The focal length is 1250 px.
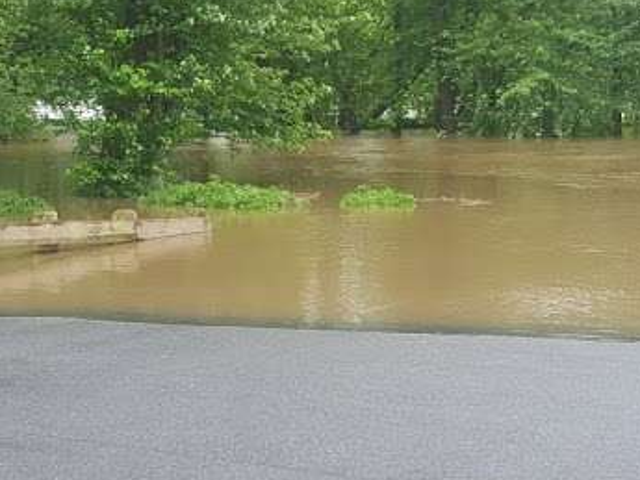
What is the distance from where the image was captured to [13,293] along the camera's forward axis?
474 inches

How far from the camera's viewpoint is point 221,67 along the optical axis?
70.9ft

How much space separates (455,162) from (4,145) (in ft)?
75.2

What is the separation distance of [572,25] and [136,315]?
108 feet

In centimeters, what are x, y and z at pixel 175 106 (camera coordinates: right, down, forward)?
(-252, -234, 2195)

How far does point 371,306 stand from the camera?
36.5ft

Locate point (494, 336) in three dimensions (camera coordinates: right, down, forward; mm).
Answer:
(1323, 730, 9475)

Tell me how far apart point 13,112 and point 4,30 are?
738 centimetres

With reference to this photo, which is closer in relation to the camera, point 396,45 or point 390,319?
point 390,319

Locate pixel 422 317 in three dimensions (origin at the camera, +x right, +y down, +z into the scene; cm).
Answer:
(86, 65, 1053)

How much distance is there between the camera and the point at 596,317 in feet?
34.4

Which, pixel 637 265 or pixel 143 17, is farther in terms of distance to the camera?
pixel 143 17

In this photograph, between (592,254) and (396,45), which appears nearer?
(592,254)

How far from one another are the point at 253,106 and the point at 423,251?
808 centimetres

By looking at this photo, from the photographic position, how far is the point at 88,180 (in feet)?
73.8

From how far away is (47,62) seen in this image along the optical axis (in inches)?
861

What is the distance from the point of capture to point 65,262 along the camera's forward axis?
1438cm

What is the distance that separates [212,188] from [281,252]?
6.88 meters

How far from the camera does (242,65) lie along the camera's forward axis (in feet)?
71.6

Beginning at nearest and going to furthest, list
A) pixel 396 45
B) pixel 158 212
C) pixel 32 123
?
pixel 158 212, pixel 32 123, pixel 396 45

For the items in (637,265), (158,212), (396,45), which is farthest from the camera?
(396,45)

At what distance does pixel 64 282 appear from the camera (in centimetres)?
1277

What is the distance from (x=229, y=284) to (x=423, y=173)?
16.6 m
